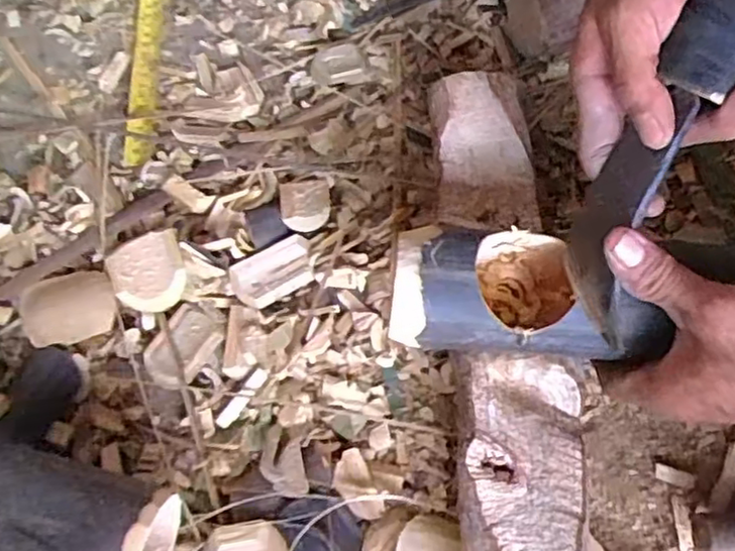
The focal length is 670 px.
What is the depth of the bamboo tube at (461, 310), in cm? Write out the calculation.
Edges: (390, 306), (672, 322)
Actual span ≈ 16.2 cm
Apparent span = sqrt((672 - 390)^2 + (322 - 306)^2) = 282 px
Distance from the camera = focal length * actual span / apparent span = 670 * 16.2 / 282 = 38.5 cm
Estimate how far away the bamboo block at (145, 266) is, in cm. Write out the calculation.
Edges: (135, 238), (164, 312)
Actual span ≈ 5.5 cm
Apparent span = sqrt((164 - 135)^2 + (312 - 238)^2) = 79 px
Distance from the camera = focal length * actual span / apparent span = 670 * 5.5 / 79 = 46.6 cm
